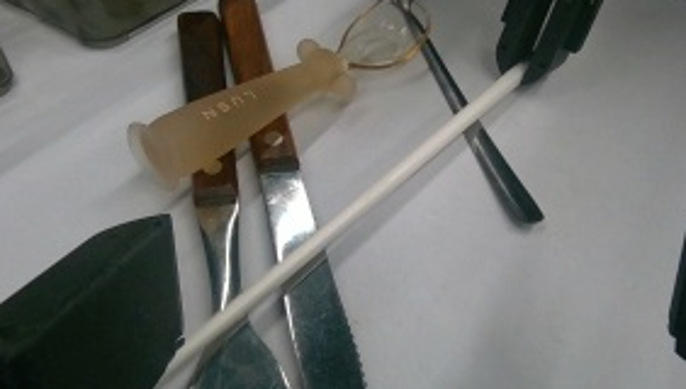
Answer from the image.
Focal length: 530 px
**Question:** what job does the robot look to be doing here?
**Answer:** handling or sorting utensils

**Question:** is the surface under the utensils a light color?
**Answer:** Yes, the surface is whitish.

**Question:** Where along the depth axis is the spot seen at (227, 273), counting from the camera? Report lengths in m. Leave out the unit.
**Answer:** 0.146

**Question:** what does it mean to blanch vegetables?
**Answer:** boil briefly, then chill in ice water

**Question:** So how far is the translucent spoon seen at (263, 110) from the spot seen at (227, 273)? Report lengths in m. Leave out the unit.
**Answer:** 0.053

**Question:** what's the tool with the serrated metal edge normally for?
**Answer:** cutting or slicing food

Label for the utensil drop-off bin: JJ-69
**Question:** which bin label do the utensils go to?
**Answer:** The utensils go to bin JJ-69.

